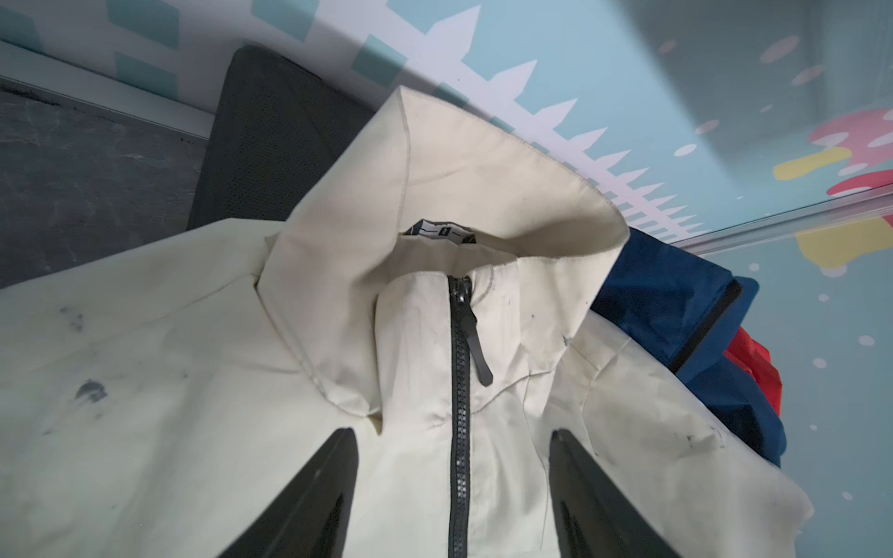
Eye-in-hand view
Lining up with the collar near (435, 160) — what's the left/right and up/down move for the gripper?
About 0.9 cm to the left and 5.9 cm up.
What's the distance from my viewpoint to the collar near (435, 160)?
The collar near (435, 160) sits about 18.5 cm away.
Is the zip near (458, 435) less than 4 cm from the gripper's fingertips? True or false?
false
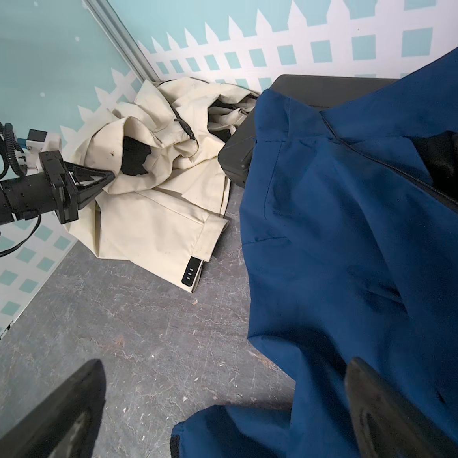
What's the distance from my viewpoint to the blue jacket near (387, 245)?
The blue jacket near (387, 245) sits about 17.7 cm away.
